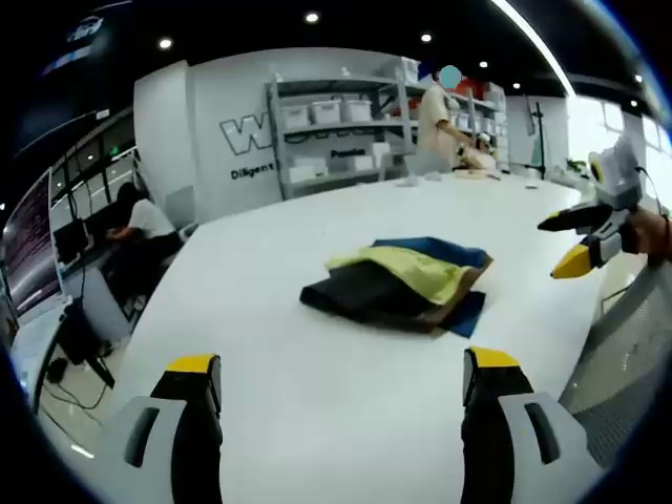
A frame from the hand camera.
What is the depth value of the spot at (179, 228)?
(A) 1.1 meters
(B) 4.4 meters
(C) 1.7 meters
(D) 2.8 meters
C
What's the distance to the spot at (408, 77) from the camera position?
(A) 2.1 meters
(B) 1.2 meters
A
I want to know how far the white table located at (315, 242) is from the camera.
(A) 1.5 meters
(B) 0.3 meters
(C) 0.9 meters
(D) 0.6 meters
D
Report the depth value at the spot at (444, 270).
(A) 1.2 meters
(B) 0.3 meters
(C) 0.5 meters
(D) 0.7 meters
B
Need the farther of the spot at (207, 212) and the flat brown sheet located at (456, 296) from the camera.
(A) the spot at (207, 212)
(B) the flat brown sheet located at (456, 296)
A
